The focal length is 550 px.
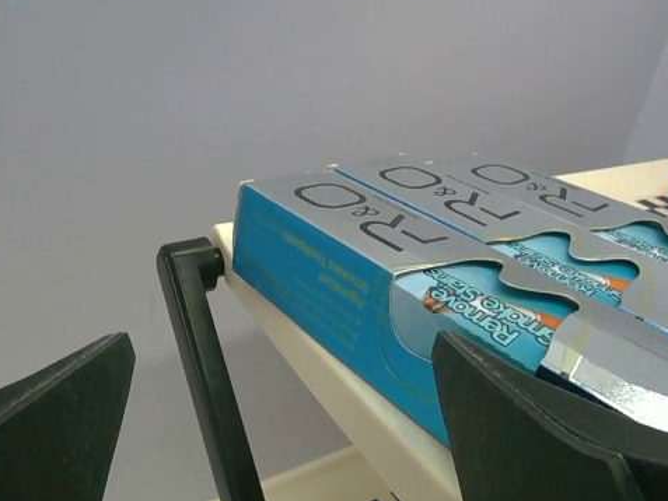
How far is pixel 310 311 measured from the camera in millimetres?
192

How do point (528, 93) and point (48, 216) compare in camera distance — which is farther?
point (528, 93)

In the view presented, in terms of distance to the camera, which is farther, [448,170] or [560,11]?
[560,11]

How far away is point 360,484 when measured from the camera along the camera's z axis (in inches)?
15.22

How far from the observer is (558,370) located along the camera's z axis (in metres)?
0.125

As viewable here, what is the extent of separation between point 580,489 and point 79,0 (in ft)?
1.029

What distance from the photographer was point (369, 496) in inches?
14.94

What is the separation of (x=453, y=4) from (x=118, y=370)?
38.4 centimetres

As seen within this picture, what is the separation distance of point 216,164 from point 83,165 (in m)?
0.085

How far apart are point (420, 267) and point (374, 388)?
0.041 m

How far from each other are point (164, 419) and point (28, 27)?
11.79 inches

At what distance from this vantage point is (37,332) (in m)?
0.346

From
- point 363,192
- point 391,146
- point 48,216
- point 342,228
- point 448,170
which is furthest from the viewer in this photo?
point 391,146

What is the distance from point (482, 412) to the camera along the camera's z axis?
113 mm

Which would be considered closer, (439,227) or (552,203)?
(439,227)

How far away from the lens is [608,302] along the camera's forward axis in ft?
0.520

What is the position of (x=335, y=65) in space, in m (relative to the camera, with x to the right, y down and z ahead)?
(0.000, -0.128, 0.386)

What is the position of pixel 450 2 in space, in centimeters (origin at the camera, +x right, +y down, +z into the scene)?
(8.5, -18.4, 41.8)

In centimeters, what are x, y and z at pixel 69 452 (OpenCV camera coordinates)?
(-5.4, 4.1, 10.6)

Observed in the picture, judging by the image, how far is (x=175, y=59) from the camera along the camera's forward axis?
32.4cm

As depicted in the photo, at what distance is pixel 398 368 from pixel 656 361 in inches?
2.54

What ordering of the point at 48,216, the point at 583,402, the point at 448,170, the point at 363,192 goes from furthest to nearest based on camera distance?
the point at 48,216
the point at 448,170
the point at 363,192
the point at 583,402

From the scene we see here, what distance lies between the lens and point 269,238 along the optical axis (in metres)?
0.206
